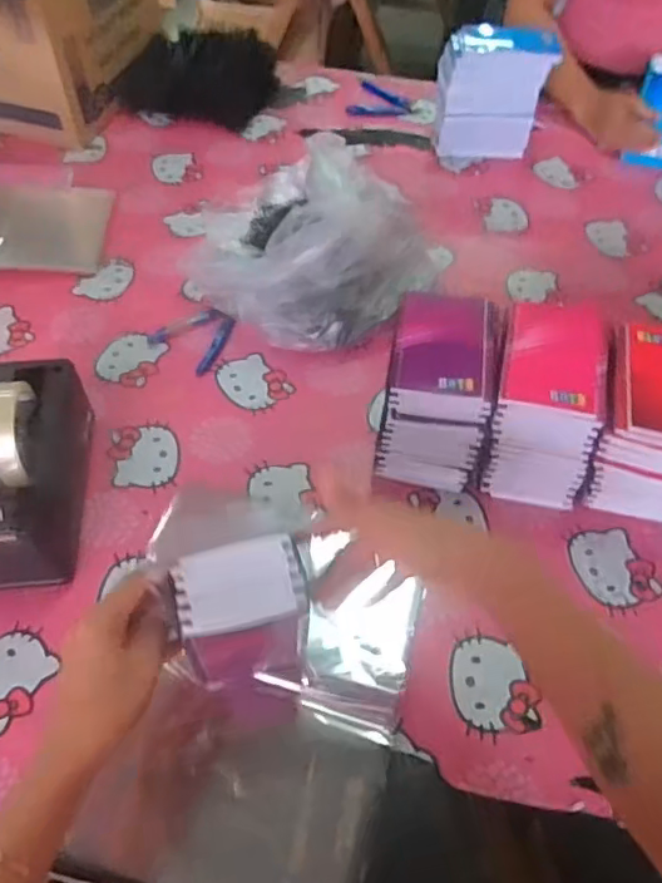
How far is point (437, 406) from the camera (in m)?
0.641
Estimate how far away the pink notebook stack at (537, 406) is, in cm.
69.3
